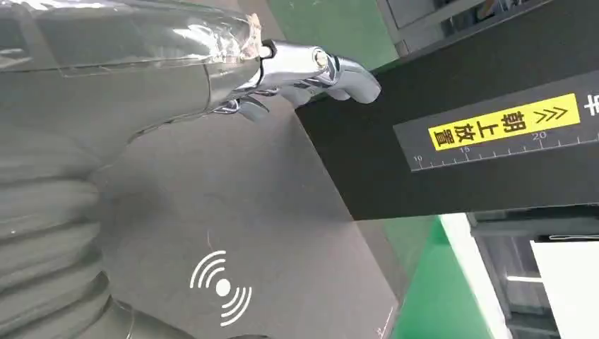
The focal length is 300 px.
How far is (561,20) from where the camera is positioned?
158mm

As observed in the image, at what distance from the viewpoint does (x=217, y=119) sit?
9.09 inches

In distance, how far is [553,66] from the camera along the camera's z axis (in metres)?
0.169

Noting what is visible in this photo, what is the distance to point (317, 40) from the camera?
372 mm
